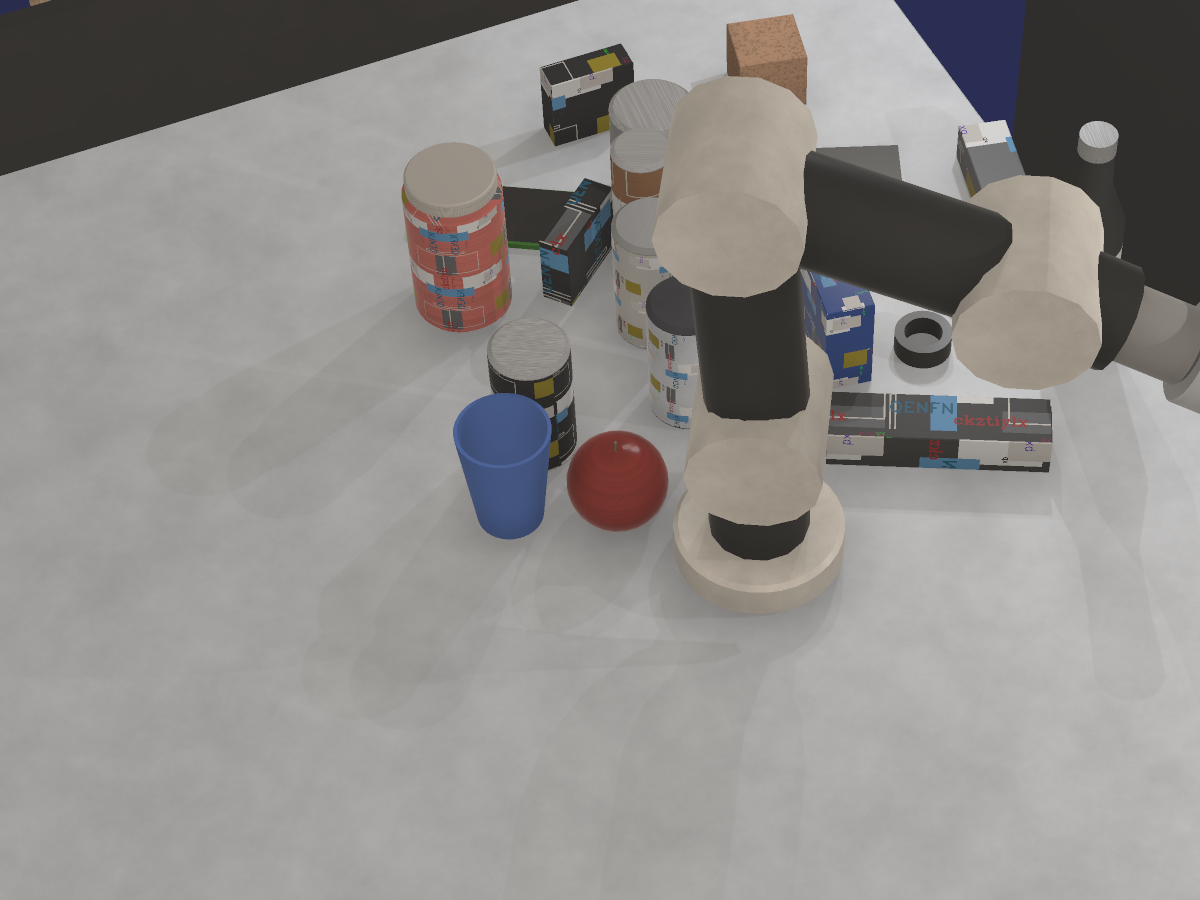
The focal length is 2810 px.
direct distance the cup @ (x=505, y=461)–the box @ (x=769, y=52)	50 centimetres
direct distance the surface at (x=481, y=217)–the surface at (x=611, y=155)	13 centimetres
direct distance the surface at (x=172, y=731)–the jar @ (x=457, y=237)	47 centimetres
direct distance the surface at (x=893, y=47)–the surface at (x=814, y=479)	67 centimetres
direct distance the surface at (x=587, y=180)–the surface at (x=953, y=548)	46 centimetres
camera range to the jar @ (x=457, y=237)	229 centimetres
